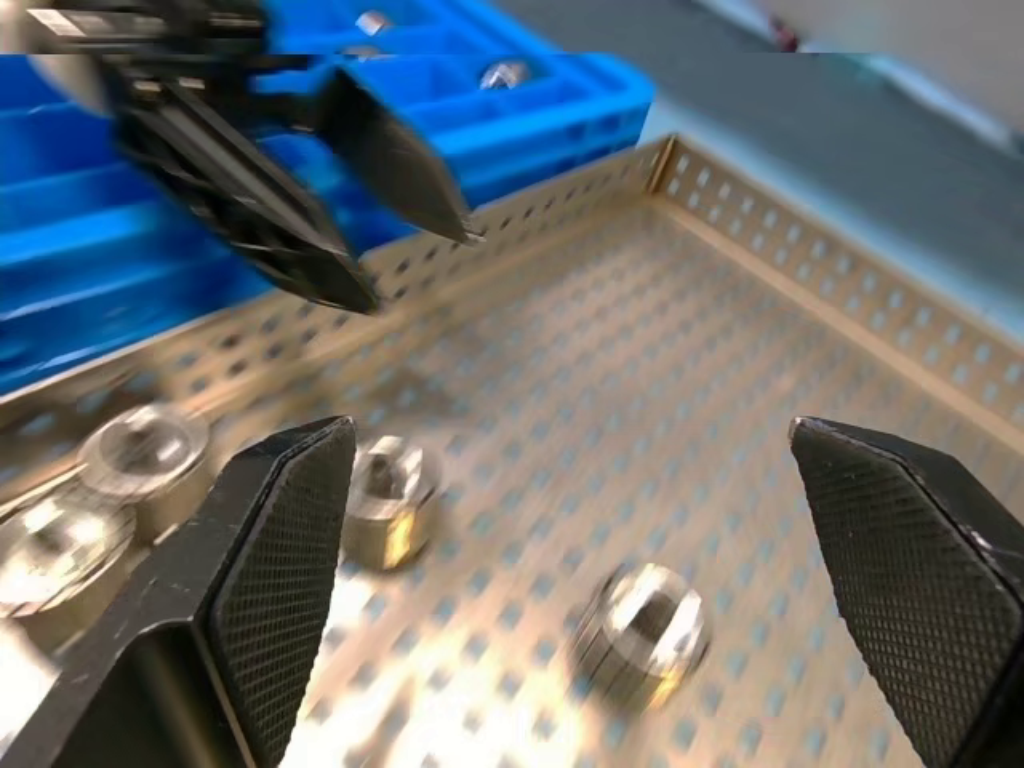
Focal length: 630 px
Quick one: is the metal roller @ (645, 632) under 2 cm wide? No
What's the depth to the metal roller @ (645, 632)? Use cm. 19.2 cm
